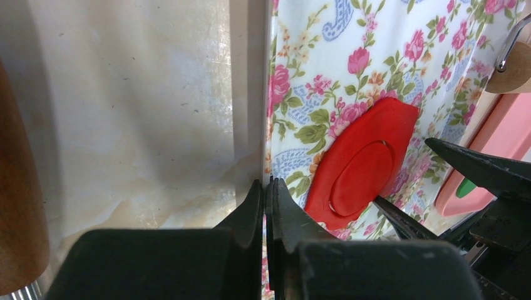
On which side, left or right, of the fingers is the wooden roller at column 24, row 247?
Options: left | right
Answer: left
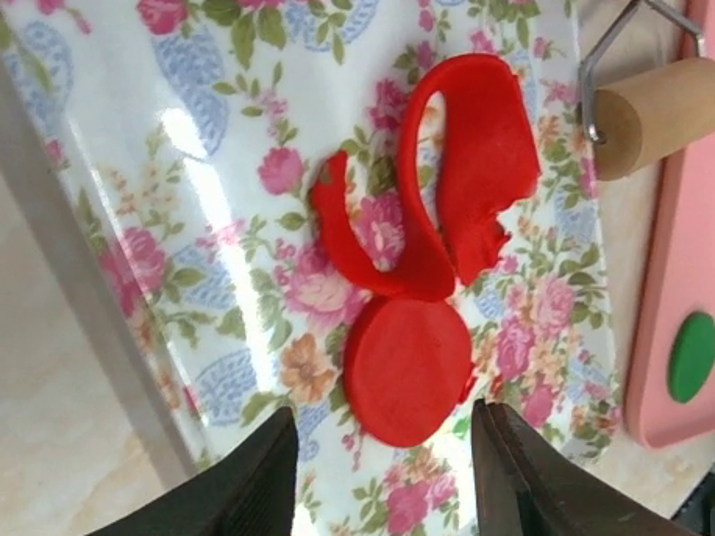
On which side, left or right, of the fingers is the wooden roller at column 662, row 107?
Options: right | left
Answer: right
